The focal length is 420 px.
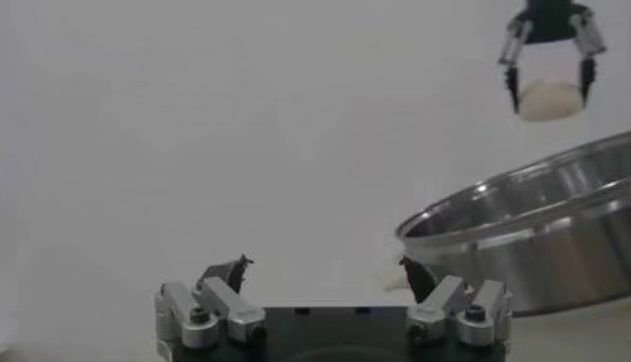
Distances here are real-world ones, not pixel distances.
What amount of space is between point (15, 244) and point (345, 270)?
492 millimetres

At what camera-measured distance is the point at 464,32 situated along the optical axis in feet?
2.034

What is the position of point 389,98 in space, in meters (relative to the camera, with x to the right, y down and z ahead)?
(0.111, -0.125, 0.633)

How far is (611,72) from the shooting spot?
2.652 feet

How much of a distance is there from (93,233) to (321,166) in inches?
13.87

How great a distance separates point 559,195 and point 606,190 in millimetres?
249

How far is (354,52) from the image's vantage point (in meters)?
0.618

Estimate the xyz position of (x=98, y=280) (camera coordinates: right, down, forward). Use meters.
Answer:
(-0.322, 0.147, 0.608)

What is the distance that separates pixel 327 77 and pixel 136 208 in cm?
34.3

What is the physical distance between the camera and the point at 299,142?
2.045ft

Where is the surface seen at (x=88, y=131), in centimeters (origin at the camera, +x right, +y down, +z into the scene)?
(-33.3, -7.3, 59.8)

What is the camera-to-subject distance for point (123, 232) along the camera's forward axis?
0.609 m

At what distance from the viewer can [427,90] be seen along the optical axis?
635 mm

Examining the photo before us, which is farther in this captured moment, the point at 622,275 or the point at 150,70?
the point at 150,70

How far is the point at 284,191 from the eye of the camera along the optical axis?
2.056ft

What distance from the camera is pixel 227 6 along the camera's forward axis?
0.603 metres

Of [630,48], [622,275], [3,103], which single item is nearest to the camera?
[622,275]

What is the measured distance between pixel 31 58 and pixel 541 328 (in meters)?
0.699

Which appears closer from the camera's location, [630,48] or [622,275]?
[622,275]

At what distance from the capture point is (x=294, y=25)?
0.611m

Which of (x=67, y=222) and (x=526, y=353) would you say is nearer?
(x=526, y=353)

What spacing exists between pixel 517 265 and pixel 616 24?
0.769 meters

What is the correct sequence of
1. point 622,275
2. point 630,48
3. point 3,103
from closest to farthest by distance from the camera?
point 622,275, point 3,103, point 630,48
